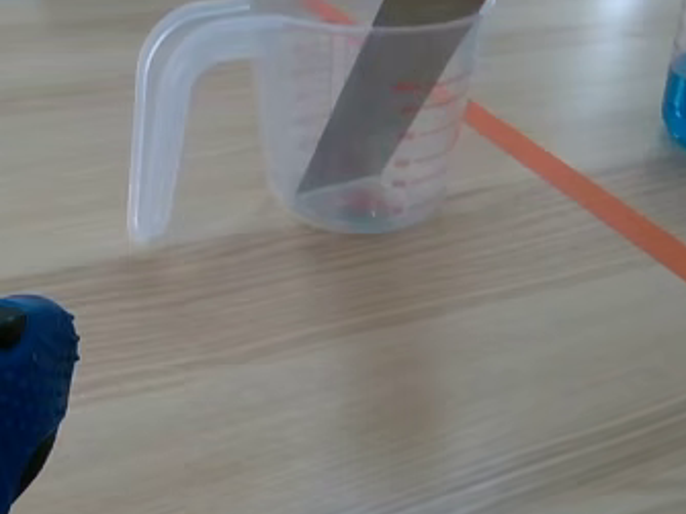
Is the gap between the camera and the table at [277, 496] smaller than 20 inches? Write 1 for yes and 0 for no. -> 1
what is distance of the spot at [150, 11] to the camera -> 23.5 inches
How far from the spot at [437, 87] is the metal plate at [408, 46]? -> 0.9 inches
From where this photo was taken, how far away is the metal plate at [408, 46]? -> 10.9 inches
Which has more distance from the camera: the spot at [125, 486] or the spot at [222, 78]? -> the spot at [222, 78]
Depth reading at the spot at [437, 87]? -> 11.6 inches
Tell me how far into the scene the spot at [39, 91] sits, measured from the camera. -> 18.0 inches
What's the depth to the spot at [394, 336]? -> 10.8 inches
